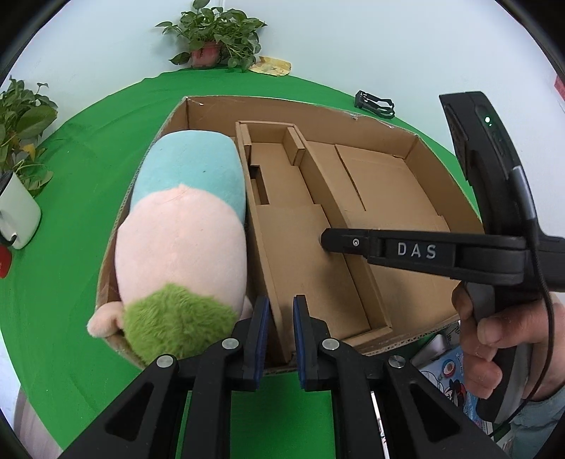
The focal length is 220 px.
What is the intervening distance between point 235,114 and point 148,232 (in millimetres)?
281

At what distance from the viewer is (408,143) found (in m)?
0.36

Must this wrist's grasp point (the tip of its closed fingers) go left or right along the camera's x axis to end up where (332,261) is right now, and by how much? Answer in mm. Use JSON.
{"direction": "right", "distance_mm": 41}

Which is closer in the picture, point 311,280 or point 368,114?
point 311,280

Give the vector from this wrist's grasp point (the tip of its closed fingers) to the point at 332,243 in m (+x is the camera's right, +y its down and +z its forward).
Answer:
(0.040, -0.037, 0.040)

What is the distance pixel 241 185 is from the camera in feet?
0.50

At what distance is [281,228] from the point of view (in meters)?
0.18

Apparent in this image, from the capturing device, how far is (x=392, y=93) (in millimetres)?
612

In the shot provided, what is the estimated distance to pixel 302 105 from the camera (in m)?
0.30

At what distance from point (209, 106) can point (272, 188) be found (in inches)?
7.61

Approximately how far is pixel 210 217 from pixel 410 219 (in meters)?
0.29

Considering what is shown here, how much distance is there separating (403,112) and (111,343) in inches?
39.16

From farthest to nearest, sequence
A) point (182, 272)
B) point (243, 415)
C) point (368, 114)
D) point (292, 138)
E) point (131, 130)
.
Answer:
1. point (368, 114)
2. point (131, 130)
3. point (292, 138)
4. point (243, 415)
5. point (182, 272)

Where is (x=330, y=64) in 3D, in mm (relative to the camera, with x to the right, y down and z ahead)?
(195, -730, 636)

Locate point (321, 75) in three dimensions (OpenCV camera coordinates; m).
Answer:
(0.163, -0.707, 0.691)

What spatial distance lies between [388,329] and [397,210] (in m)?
0.21

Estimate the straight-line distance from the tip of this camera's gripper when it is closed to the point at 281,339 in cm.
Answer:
2.4

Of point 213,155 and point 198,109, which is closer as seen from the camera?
point 213,155

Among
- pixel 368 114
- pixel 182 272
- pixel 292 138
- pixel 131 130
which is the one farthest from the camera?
pixel 368 114

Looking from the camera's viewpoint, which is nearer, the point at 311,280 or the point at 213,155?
the point at 213,155

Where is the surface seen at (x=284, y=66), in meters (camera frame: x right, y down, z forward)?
(0.009, -0.782, 0.717)

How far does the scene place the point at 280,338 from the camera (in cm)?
11.4

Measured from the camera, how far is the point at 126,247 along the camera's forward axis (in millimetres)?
96

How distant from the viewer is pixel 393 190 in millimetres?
320

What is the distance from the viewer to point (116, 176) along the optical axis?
256mm

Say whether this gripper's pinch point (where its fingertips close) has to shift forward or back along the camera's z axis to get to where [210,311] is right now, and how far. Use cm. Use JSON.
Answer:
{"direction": "back", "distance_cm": 3.9}

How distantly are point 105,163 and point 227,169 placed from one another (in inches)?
12.46
